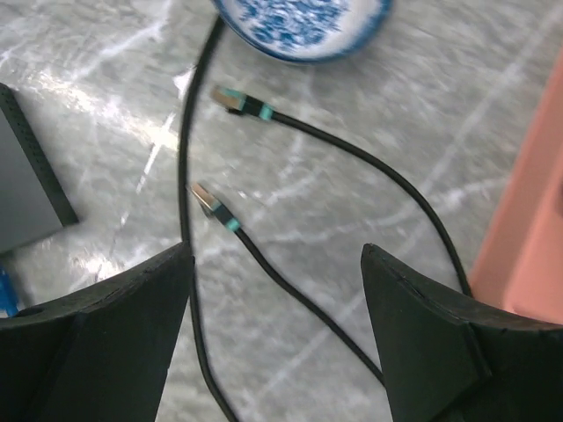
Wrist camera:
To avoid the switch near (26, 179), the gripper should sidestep right.
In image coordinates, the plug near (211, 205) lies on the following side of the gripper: left.
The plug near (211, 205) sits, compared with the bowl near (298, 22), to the left in the photo.
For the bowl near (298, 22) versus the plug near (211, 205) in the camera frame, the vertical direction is up.
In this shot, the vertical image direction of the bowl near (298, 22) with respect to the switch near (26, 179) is up.
